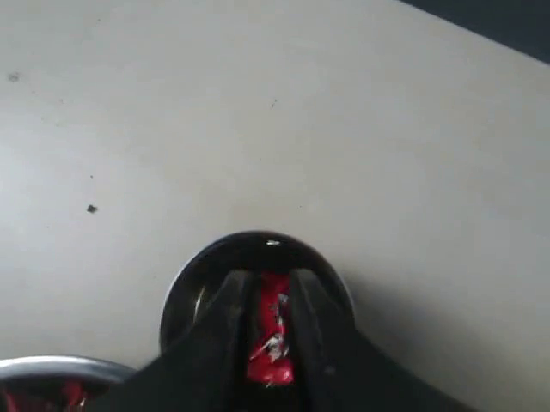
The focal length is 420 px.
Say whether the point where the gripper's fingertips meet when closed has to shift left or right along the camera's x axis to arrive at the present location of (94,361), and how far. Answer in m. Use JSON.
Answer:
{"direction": "left", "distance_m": 0.076}

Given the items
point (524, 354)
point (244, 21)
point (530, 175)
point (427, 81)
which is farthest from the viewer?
point (244, 21)

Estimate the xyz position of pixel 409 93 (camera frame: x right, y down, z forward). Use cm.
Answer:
(7.9, -5.5, 24.8)

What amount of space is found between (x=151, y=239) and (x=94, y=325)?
0.052 meters

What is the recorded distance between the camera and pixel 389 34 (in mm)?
261

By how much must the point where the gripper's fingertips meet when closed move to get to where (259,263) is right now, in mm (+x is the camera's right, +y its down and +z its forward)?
(-5, -4, 38)

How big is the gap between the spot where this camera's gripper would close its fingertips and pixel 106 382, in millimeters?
104

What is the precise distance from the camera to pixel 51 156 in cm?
25.5

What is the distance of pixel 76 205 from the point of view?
0.802 feet

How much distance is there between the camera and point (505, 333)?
0.674 feet

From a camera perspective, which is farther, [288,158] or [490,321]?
[288,158]

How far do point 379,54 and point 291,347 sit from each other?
0.645 ft

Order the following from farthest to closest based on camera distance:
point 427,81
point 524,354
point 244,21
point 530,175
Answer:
point 244,21 > point 427,81 > point 530,175 > point 524,354

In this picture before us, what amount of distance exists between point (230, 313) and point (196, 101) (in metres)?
0.190

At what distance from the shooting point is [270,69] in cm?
26.1

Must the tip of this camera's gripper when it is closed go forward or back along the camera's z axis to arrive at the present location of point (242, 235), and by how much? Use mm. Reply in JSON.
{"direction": "forward", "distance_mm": 33}

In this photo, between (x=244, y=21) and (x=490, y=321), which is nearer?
(x=490, y=321)

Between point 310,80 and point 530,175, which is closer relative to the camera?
point 530,175

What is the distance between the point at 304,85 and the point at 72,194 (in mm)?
150

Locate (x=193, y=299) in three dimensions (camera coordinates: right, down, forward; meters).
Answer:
(-0.030, 0.041, 0.157)

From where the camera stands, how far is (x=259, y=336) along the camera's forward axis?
13.9cm

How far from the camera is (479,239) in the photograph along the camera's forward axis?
22.0 cm

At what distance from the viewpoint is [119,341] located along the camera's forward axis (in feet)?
0.720

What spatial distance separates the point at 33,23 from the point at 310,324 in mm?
297

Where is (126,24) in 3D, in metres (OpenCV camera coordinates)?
(-0.096, -0.108, 0.280)

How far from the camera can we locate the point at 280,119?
0.250 meters

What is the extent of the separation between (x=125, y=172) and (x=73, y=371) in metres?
0.110
